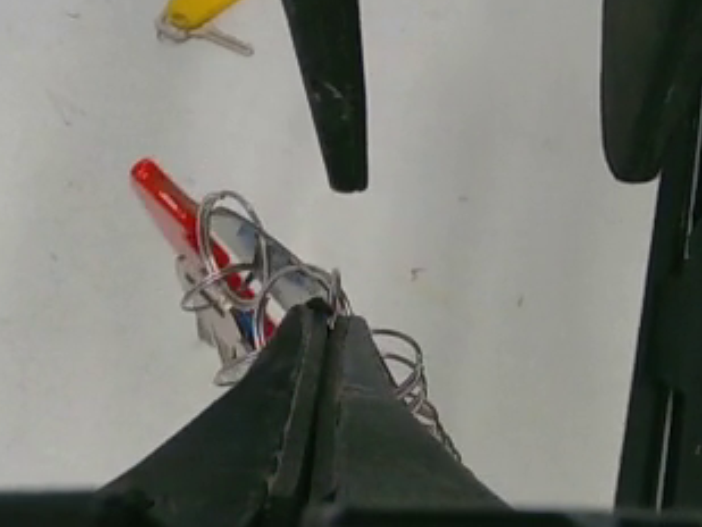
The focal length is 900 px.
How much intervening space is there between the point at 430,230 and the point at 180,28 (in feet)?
0.550

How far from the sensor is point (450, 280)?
1.369ft

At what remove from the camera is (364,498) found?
7.6cm

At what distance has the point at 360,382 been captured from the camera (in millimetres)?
109

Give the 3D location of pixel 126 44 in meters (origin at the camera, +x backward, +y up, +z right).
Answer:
(-0.454, 0.112, -0.115)

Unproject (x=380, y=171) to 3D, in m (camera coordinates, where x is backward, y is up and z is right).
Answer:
(-0.437, 0.045, 0.015)

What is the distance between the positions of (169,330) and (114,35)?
6.44 inches

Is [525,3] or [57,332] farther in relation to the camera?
[525,3]

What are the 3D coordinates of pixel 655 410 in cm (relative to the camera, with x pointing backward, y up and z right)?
(-40.4, -6.6, 13.7)

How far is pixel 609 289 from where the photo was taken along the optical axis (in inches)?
16.58

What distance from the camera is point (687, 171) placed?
453mm

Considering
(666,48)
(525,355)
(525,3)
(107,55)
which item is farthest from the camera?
(525,3)

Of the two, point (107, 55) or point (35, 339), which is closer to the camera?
point (35, 339)

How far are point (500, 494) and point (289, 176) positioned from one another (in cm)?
17.5

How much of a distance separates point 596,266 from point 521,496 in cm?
11.5

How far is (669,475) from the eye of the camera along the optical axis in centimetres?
39.1

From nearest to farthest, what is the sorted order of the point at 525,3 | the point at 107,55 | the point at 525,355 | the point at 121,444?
the point at 121,444 → the point at 525,355 → the point at 107,55 → the point at 525,3

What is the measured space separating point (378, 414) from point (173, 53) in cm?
38.9

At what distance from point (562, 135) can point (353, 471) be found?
39.4cm

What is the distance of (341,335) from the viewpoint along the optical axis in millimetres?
130

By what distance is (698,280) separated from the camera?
428 mm

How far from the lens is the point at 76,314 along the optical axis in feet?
1.306

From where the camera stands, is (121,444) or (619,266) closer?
(121,444)
